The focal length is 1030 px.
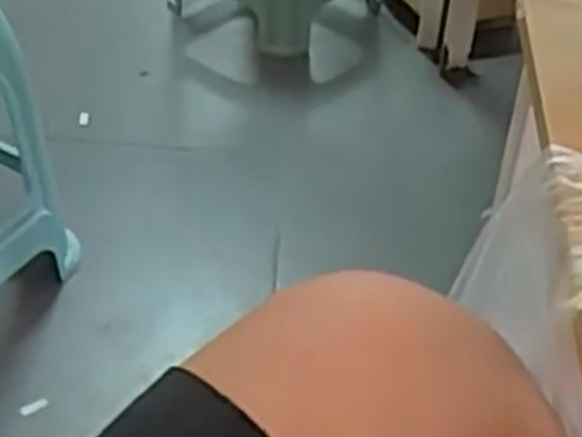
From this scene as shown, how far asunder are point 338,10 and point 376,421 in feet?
6.379

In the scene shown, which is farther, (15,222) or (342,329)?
(15,222)

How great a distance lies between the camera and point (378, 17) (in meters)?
2.346

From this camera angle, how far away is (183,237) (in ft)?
5.599

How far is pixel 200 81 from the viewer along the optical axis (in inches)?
82.48

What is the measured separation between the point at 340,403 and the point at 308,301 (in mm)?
74

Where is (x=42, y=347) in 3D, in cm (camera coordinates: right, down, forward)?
(-36.2, 18.7, 150.7)

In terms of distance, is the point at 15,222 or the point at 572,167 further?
the point at 15,222

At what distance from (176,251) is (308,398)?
124.2 cm

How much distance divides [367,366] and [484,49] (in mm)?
1772

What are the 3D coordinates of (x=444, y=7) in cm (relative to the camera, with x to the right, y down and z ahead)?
(34.8, -47.9, 231.8)

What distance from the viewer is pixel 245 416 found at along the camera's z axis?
469 mm

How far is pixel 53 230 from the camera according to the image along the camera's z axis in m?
1.522

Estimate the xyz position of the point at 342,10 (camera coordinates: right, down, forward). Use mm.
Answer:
(119, -476, 2332)

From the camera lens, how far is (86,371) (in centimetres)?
145.5

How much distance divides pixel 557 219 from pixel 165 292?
116.5cm

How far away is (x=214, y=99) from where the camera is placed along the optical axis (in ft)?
6.850

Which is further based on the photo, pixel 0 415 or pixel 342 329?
pixel 0 415

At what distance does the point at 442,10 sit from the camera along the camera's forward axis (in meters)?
2.320

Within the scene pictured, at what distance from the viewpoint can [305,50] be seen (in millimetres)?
2166

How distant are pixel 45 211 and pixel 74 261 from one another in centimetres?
13.7
